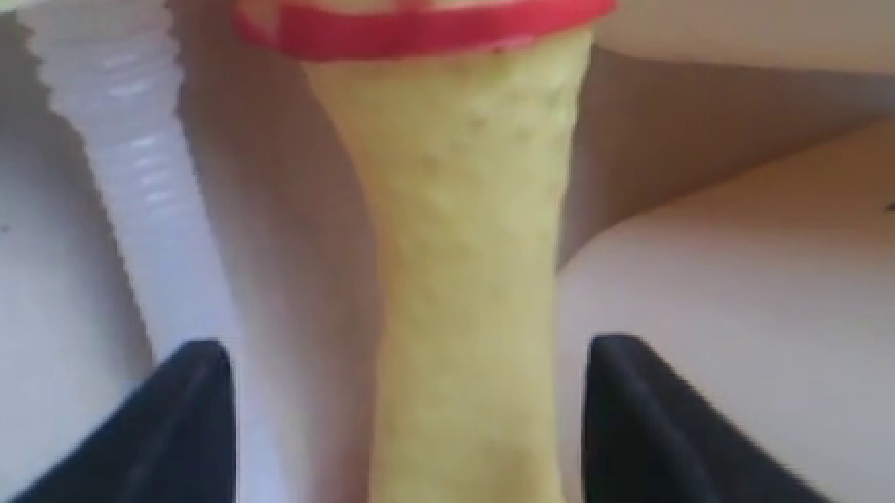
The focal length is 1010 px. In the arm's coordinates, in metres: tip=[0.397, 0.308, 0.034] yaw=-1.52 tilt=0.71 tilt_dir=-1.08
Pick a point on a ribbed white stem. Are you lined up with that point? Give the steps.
Ribbed white stem: pixel (101, 44)
Where the gripper would land if lowered straight down: (200, 317)
Offset right in the picture ~ -0.026 m
Offset up in the picture ~ 0.042 m
Picture right, in the arm's axes = (cos(yaw), sin(yaw)) = (cos(-1.52), sin(-1.52)) = (0.051, -0.999)
Picture up, in the arm's axes = (-sin(yaw), cos(yaw)) = (0.999, 0.051)
Move = offset right * picture right + offset up * picture up = -0.026 * (0.051, -0.999) + 0.042 * (0.999, 0.051) = (0.041, 0.028) m
Target = tip + move = (0.397, 0.308) + (0.041, 0.028) = (0.438, 0.336) m
Distance to move = sqrt(0.041**2 + 0.028**2) = 0.050 m
Lined up (within 0.02 m)? 0.050 >= 0.02, so no
